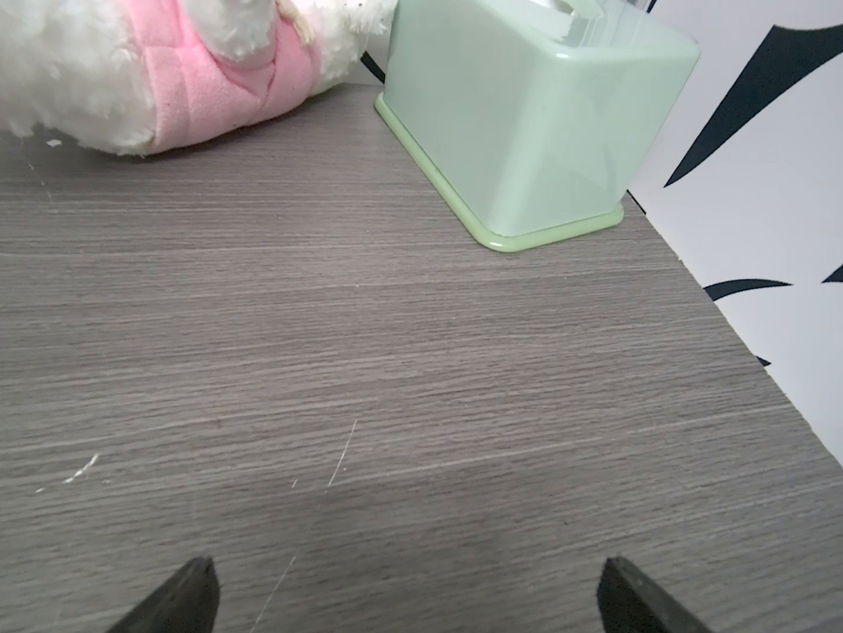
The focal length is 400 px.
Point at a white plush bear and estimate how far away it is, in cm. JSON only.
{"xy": [142, 70], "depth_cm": 18.9}
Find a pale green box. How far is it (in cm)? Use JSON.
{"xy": [533, 83], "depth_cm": 20.2}
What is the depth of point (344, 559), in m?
0.138
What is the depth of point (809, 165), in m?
0.255
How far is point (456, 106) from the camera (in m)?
0.245
